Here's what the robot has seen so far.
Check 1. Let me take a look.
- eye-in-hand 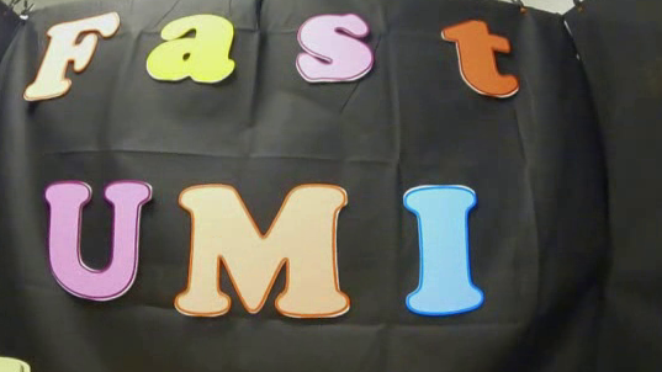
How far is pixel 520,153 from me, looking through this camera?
89.7cm
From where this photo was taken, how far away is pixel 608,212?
85.4cm
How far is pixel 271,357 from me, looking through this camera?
70.8cm
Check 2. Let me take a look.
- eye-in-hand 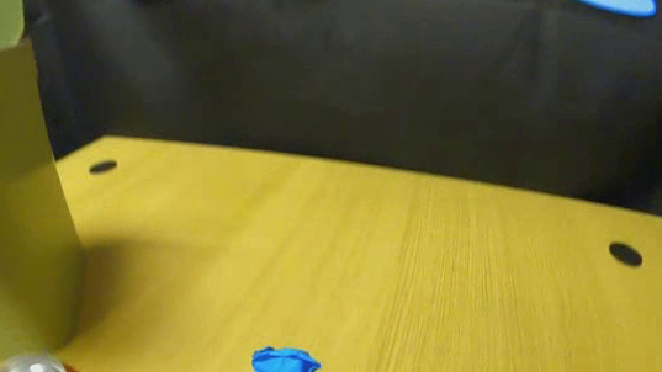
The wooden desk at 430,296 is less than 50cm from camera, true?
Yes
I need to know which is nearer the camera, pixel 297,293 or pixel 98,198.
Pixel 297,293
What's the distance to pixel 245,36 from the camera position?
63.8cm
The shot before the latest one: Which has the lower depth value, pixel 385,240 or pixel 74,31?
Pixel 385,240
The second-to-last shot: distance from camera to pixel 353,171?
85.2cm
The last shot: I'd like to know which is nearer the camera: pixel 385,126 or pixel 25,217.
Pixel 25,217
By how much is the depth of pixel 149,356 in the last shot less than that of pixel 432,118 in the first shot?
63.5cm
